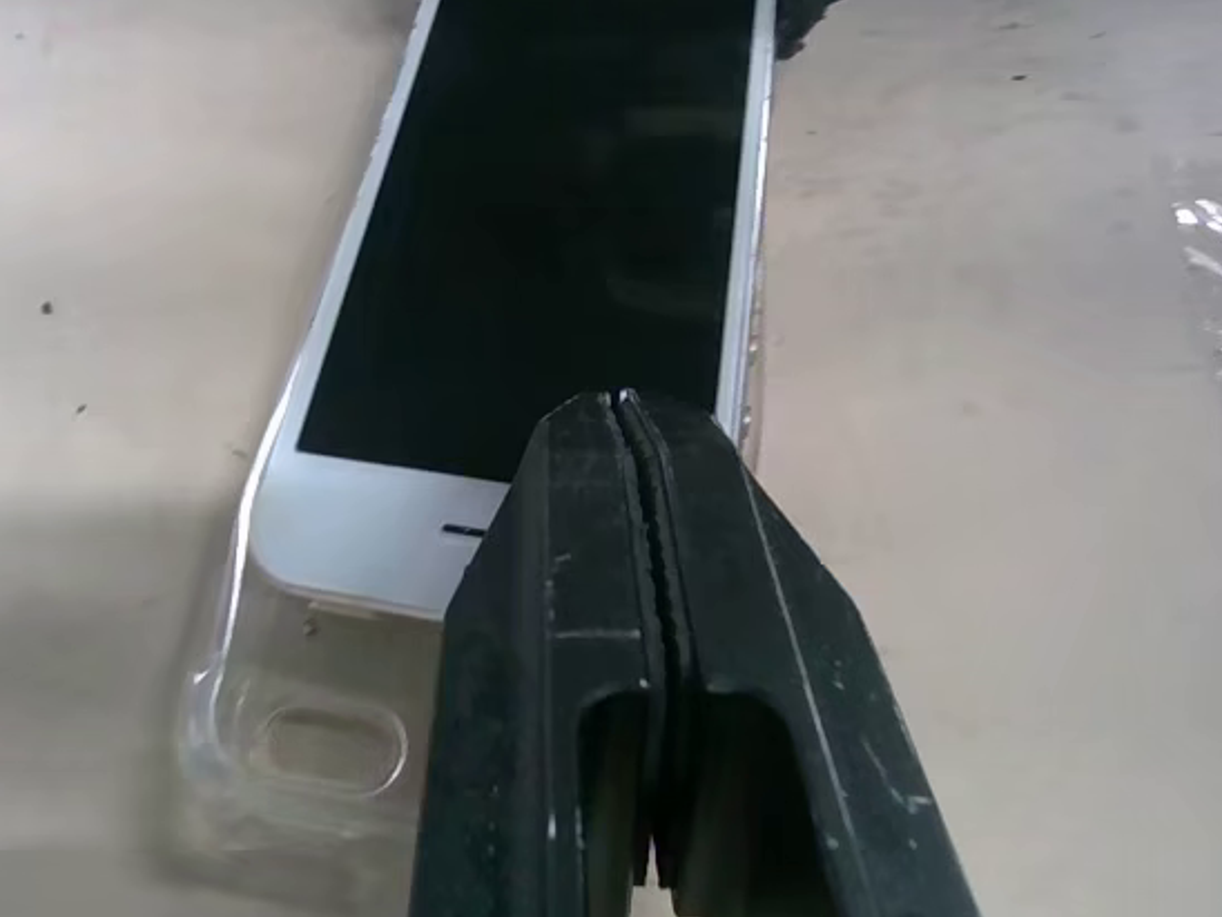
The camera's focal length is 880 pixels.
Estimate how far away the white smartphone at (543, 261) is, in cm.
12.1
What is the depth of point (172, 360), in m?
0.12
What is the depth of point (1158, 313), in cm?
11.8
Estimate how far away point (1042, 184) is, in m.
0.13
